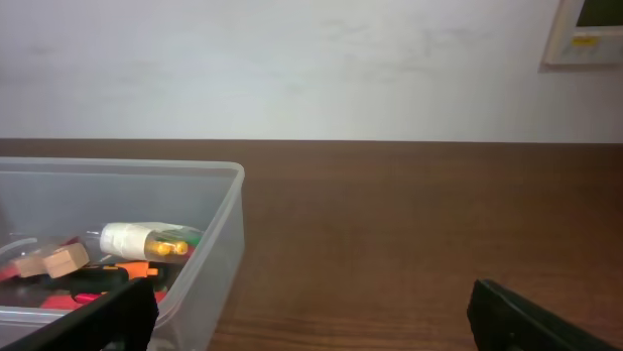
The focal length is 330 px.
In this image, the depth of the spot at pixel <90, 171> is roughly 34.2 cm.
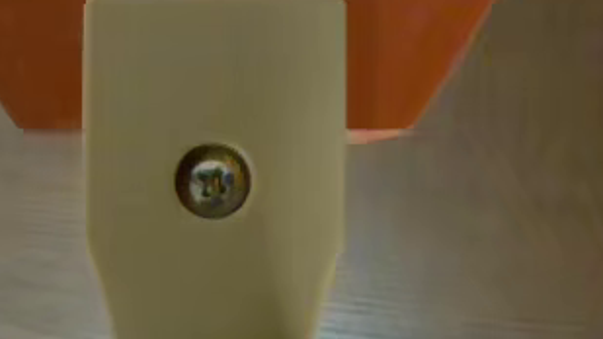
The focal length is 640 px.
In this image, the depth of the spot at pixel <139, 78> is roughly 7.2 cm.
